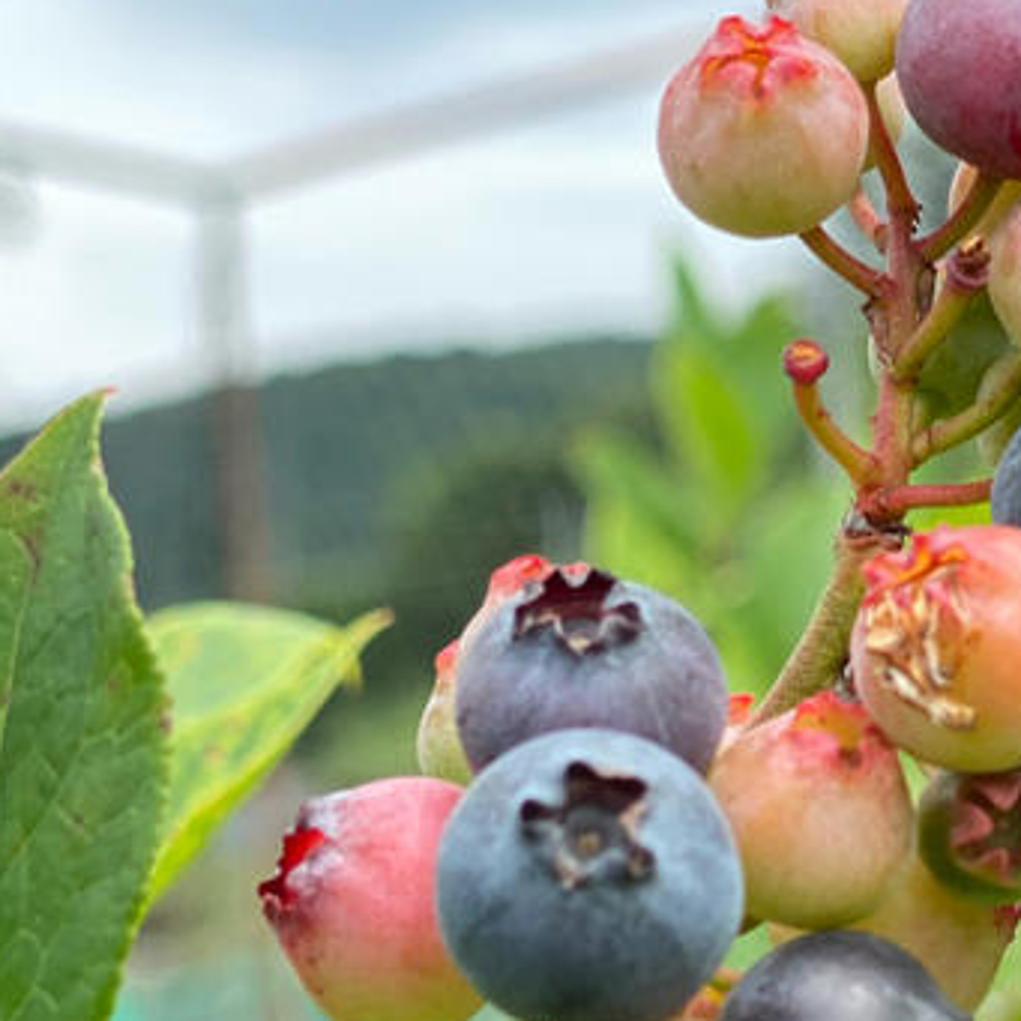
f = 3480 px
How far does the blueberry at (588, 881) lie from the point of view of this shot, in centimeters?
It's 16.9 cm away.
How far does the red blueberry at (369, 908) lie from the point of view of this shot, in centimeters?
It's 18.6 cm away.
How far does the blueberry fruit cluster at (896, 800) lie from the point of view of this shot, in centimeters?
It's 18.2 cm away.
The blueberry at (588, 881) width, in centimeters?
It's about 1.5 cm across.
